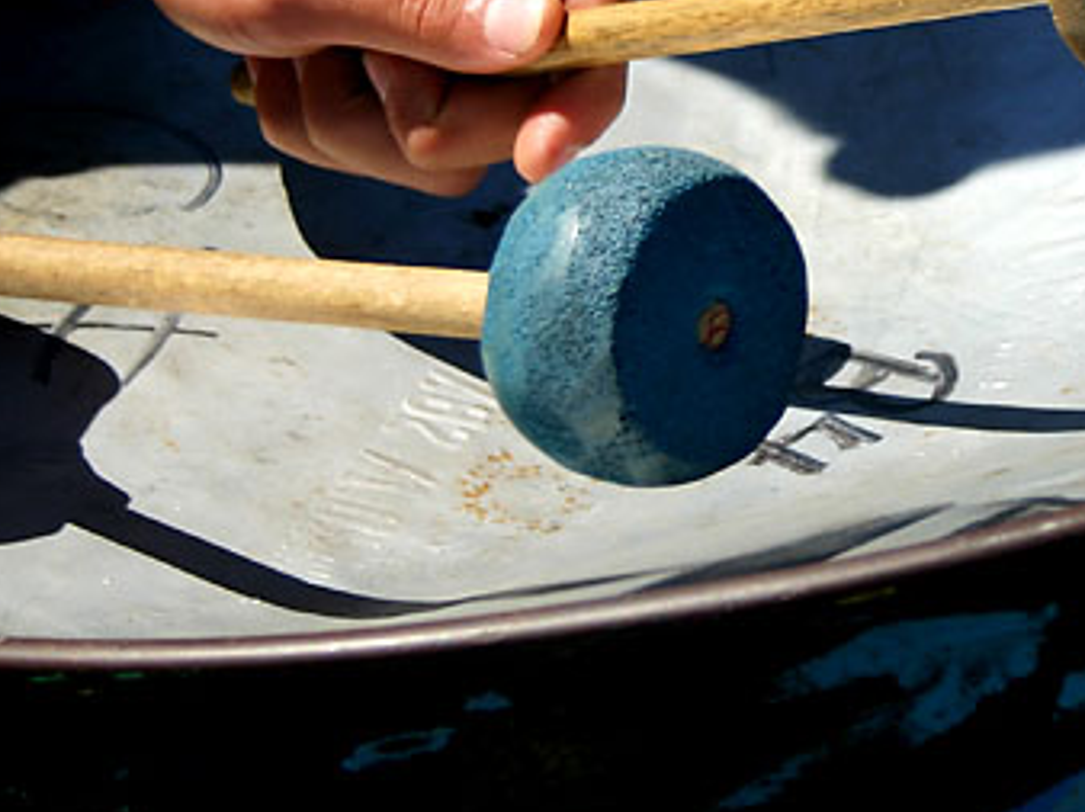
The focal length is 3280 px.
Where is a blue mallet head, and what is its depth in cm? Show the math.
Pixel: (646, 316)
Edge pixels: (611, 479), (678, 149)
Apparent span = sqrt((678 - 611)^2 + (479 - 149)^2) = 337 px
Real span: about 6.1 cm
Distance from the camera = focal length * real span / apparent span = 3280 * 6.1 / 337 = 59.4 cm
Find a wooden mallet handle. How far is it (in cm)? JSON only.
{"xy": [784, 8], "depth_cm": 66.8}
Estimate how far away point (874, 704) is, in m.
0.541
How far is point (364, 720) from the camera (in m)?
0.541
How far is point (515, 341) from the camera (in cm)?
58.9
